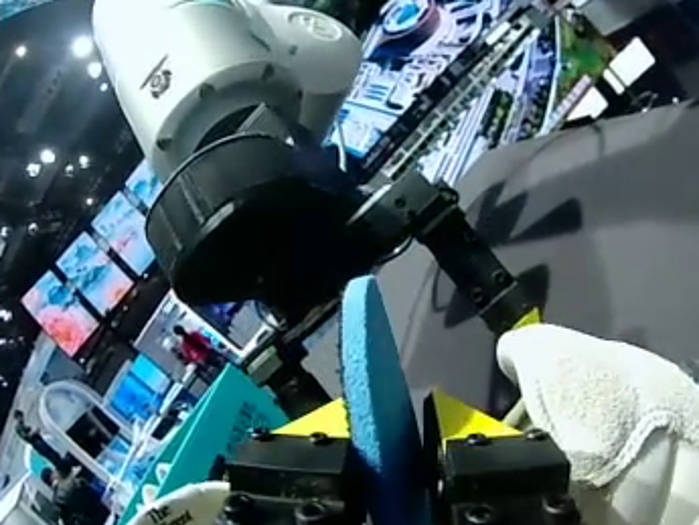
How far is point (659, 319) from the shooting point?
0.196 meters

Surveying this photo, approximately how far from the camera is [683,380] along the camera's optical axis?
0.080m

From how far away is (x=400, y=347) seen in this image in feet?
1.719

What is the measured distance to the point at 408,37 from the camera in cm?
236.2

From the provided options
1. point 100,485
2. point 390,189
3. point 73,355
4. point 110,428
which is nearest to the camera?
point 390,189

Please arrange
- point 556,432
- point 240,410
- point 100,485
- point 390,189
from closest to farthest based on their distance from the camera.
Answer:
point 556,432, point 390,189, point 240,410, point 100,485

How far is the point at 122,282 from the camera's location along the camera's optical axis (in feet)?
18.334

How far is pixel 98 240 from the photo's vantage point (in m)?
5.520

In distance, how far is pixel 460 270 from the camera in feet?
0.575

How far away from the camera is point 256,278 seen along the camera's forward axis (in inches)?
6.37

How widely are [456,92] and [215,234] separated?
251.2 cm

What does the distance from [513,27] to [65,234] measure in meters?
6.204

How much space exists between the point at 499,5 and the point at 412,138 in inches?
39.28

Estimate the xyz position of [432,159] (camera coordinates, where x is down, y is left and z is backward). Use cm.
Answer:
(-60.5, -47.8, -242.9)

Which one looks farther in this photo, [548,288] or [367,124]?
[367,124]

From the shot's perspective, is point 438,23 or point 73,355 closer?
point 438,23

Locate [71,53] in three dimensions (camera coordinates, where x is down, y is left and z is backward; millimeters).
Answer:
(-2262, 3310, -3738)

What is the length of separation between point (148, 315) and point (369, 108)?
4.622 meters

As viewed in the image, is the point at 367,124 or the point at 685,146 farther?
the point at 367,124

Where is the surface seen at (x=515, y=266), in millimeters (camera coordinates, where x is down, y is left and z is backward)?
(5, -165, -407)

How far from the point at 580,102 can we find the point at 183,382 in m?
5.130

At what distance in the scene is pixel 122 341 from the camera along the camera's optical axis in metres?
5.523

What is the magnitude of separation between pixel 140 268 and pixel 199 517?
624.8cm
